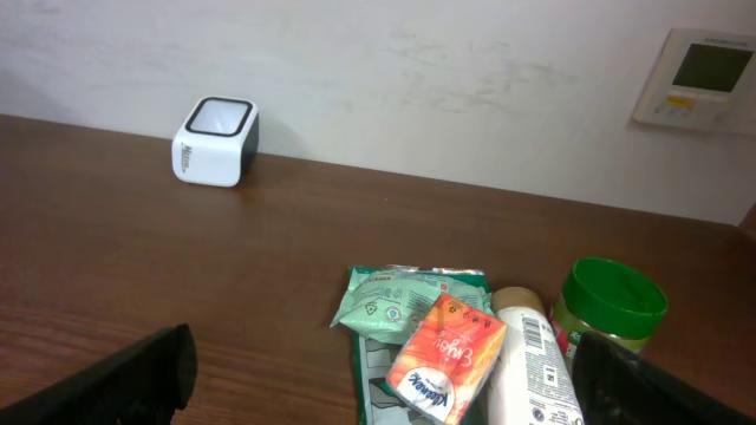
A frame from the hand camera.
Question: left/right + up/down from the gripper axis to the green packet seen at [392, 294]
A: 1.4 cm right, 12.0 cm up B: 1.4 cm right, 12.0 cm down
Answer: B

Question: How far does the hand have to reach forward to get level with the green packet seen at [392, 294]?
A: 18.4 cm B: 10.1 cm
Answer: A

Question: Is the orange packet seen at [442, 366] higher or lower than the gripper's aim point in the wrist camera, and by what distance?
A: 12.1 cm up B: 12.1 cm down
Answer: B

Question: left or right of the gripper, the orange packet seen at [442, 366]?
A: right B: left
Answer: A

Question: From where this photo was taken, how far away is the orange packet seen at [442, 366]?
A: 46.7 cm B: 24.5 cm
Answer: B

